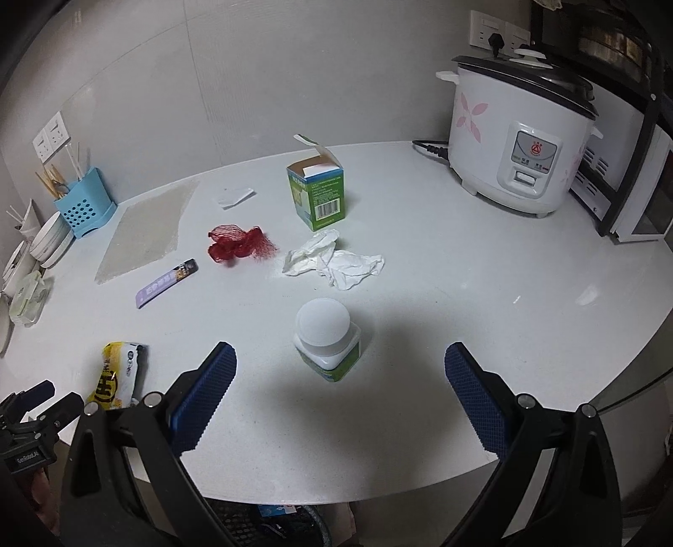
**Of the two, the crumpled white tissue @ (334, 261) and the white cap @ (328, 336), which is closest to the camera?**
Looks like the white cap.

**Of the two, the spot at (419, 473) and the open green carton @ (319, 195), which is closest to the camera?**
Looks like the spot at (419, 473).

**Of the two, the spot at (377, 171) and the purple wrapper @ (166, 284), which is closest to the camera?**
Looks like the purple wrapper @ (166, 284).

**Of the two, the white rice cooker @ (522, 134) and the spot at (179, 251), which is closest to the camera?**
Looks like the white rice cooker @ (522, 134).

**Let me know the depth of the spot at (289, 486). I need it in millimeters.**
I'd say 148 mm.

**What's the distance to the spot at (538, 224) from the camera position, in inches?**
Depth: 12.5 in.

